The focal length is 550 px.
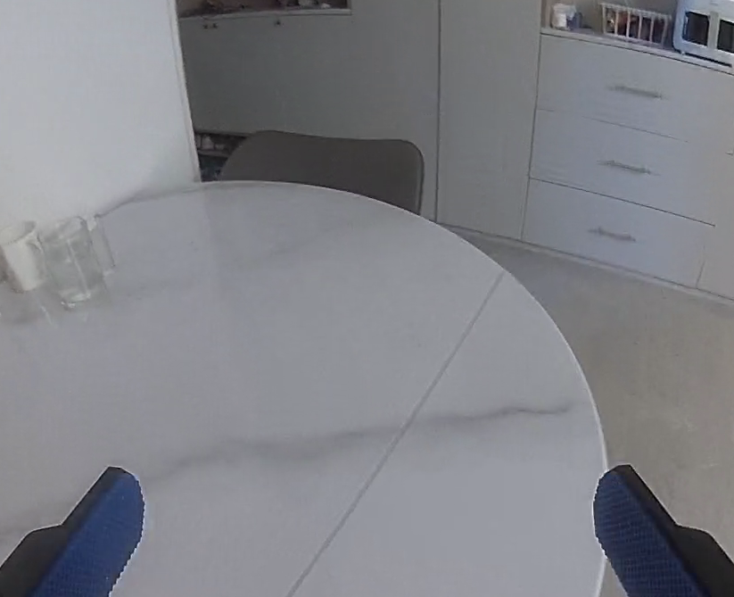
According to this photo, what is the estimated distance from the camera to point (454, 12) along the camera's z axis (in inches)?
74.92

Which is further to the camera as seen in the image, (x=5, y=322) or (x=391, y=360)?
(x=5, y=322)

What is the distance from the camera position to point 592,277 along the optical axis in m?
2.124

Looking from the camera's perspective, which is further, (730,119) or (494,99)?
(494,99)

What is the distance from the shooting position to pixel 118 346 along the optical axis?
702 millimetres

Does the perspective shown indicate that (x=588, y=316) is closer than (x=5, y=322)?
No

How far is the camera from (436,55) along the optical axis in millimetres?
2042

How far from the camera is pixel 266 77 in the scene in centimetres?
247.4

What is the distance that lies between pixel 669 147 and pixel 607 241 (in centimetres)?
48.3

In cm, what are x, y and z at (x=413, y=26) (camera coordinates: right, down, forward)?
(18.4, -108.9, 200.9)

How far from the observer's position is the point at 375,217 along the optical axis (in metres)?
0.984

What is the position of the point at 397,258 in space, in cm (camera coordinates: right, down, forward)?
(4.8, -6.3, 86.4)

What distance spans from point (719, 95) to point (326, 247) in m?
1.614

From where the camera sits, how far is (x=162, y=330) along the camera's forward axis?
2.398 ft

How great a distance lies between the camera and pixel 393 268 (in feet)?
2.763

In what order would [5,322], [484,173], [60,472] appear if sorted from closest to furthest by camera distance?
1. [60,472]
2. [5,322]
3. [484,173]

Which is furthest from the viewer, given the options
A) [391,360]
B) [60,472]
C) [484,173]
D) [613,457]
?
[484,173]

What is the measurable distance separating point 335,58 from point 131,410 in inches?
80.27

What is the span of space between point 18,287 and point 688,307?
2208 mm

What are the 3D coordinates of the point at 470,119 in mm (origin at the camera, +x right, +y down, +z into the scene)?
(418, -729, 2129)

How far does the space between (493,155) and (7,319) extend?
1889mm

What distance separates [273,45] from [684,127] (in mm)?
1806

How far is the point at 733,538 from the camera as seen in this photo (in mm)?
1127
